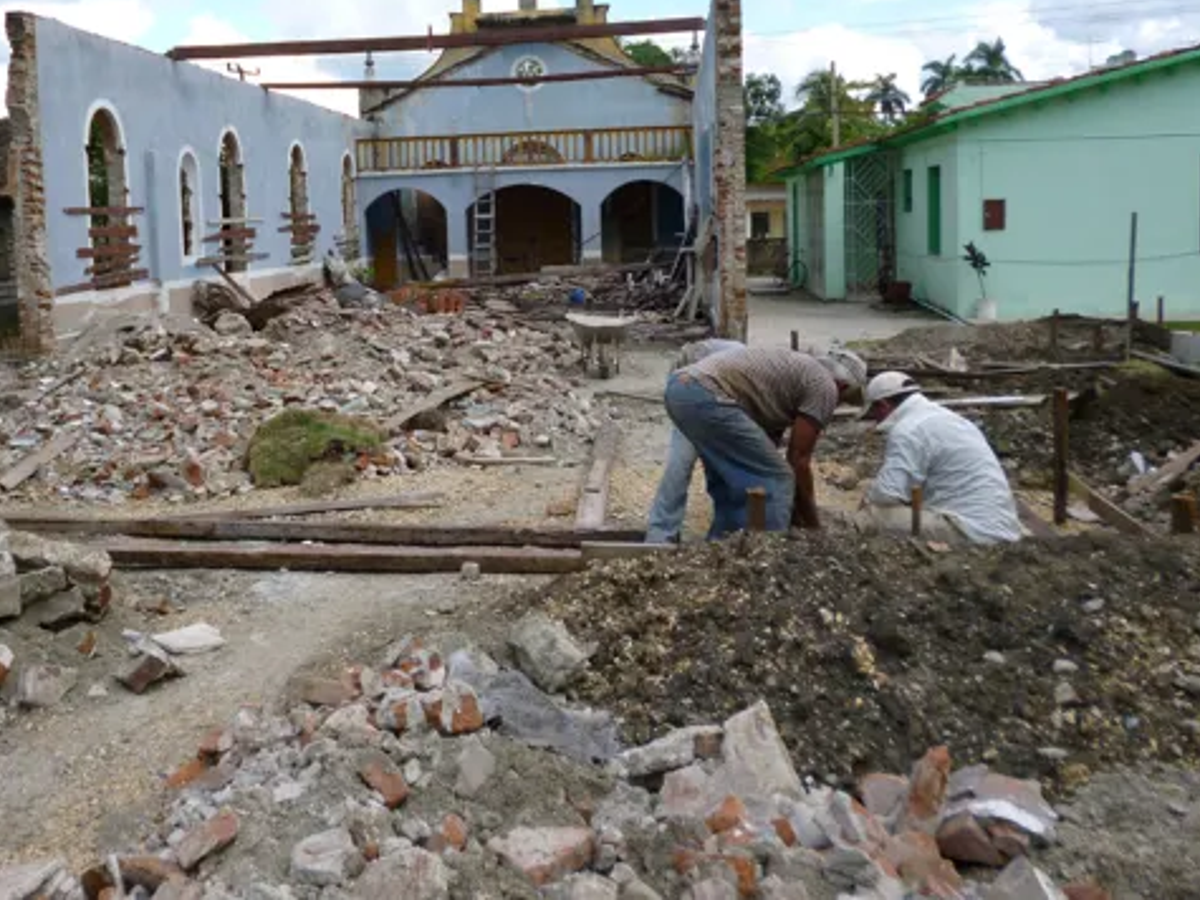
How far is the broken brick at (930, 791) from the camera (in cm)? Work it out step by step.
Edge pixels: (937, 745), (919, 827)
Physical span ≈ 26.5 cm
Span in the image = √((937 − 919)² + (827 − 745)²) = 84 px
Focal length ≈ 1210 px
Distance = focal length × physical span / span in the image = 1210 × 26.5 / 84 = 381.7 cm
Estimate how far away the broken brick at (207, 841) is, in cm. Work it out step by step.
Edge pixels: (176, 861), (239, 817)
Physical span ≈ 23.8 cm
Span in the image = √((239 − 176)² + (861 − 817)²) = 77 px
Distance = focal length × physical span / span in the image = 1210 × 23.8 / 77 = 374.0 cm
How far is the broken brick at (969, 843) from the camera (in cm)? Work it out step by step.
Edge pixels: (942, 820), (1008, 862)
Physical span ≈ 23.3 cm
Span in the image = √((1008 − 942)² + (862 − 820)²) = 78 px
Distance = focal length × physical span / span in the image = 1210 × 23.3 / 78 = 361.4 cm
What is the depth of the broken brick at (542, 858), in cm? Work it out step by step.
Edge pixels: (489, 846), (595, 846)
Physical span ≈ 30.9 cm
Span in the image = 595 − 489 = 106 px
Distance = focal length × physical span / span in the image = 1210 × 30.9 / 106 = 352.7 cm
